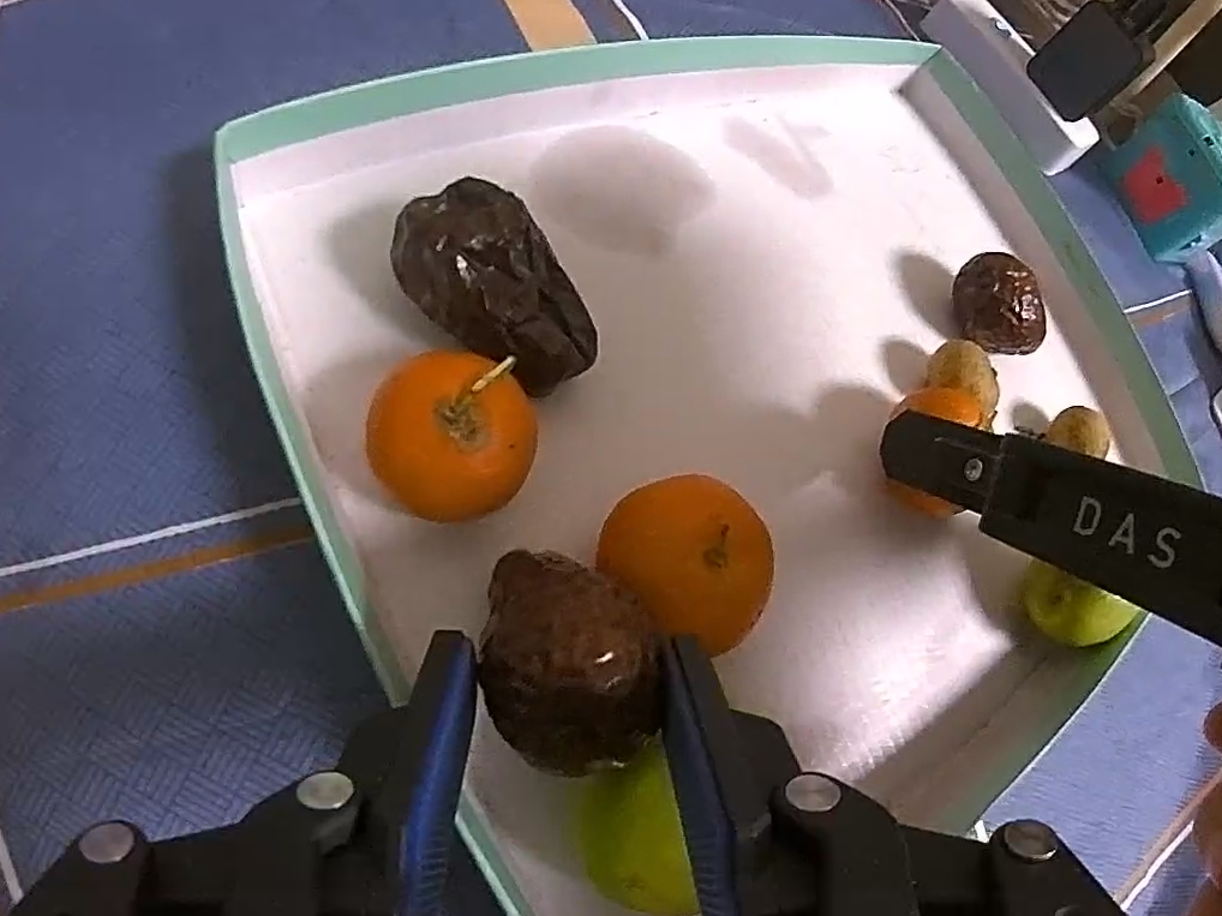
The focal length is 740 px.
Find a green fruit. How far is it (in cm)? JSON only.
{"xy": [638, 839], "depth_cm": 12.0}
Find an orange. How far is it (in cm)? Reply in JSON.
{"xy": [686, 563], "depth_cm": 14.3}
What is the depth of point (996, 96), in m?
0.319
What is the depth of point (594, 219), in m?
0.205
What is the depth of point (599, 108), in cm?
21.6
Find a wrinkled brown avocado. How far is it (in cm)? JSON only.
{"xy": [565, 683], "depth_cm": 10.6}
